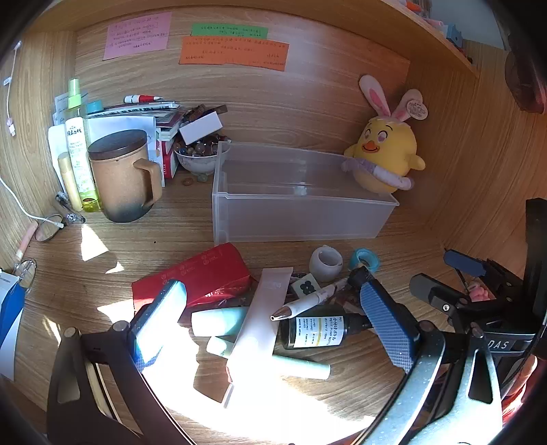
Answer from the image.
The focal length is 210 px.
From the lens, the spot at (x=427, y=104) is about 13.0 in away.
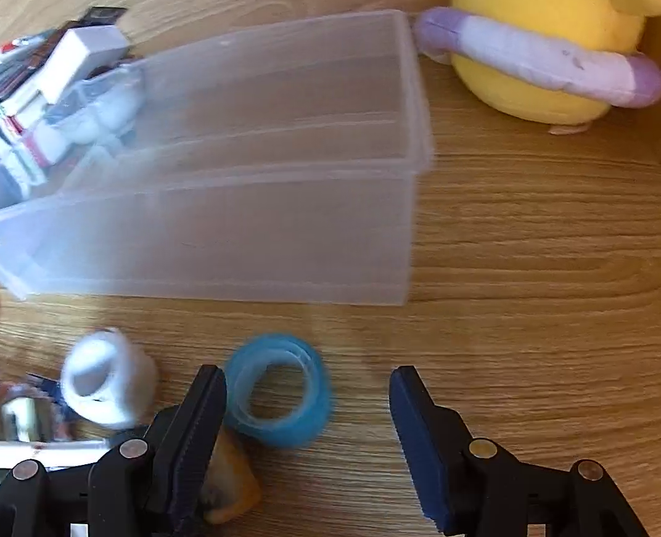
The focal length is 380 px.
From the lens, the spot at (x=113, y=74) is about 8.9 in away.
